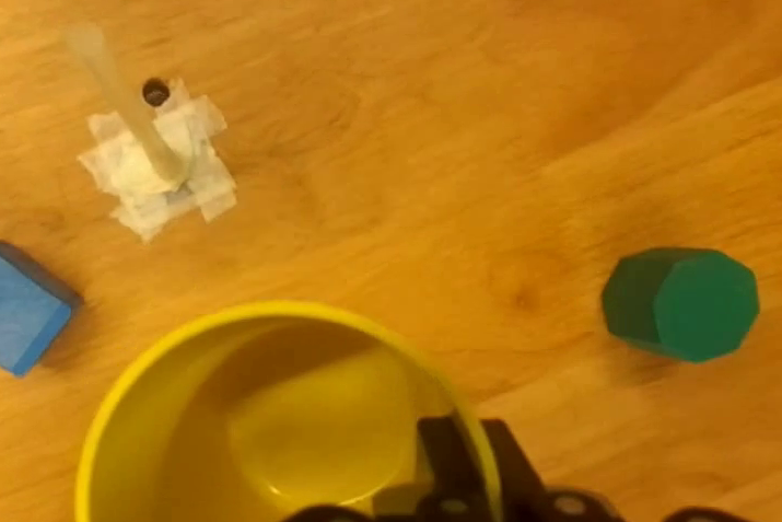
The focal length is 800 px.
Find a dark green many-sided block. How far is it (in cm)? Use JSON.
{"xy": [678, 291], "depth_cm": 27.1}
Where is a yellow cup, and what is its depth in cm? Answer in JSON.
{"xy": [255, 417], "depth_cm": 21.4}
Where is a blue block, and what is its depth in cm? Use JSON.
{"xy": [8, 308], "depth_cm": 24.8}
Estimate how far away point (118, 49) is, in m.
0.265
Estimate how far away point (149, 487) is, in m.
0.184
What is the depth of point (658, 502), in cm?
32.9
